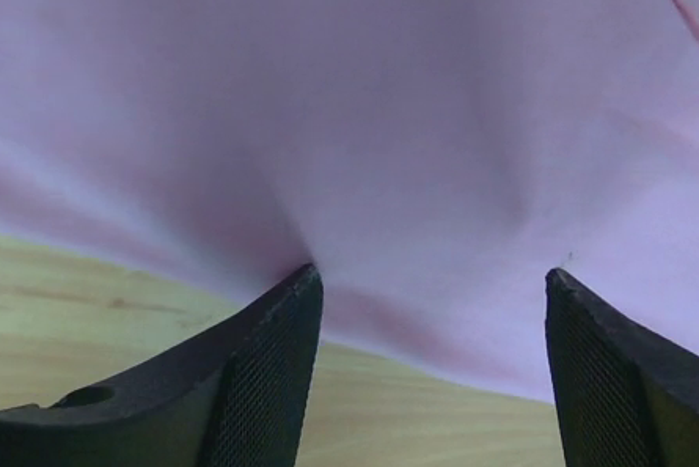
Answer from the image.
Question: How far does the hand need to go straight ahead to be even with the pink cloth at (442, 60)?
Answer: 2.1 centimetres

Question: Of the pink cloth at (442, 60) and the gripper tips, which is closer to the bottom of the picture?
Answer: The gripper tips

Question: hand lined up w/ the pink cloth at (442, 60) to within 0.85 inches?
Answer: No

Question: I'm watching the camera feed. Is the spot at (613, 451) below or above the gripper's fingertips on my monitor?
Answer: Below

